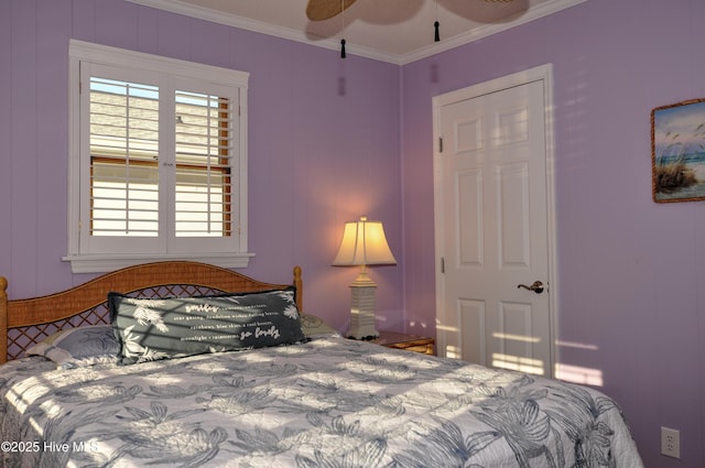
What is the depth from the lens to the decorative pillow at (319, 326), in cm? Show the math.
Edge pixels: (303, 333), (340, 333)
Actual size across the view ≈ 21.4 cm
Size in the image = 340 - 303 = 37 px
Focal length ≈ 570 px
Distance = focal length * actual size / size in the image = 570 * 21.4 / 37 = 329.7 cm
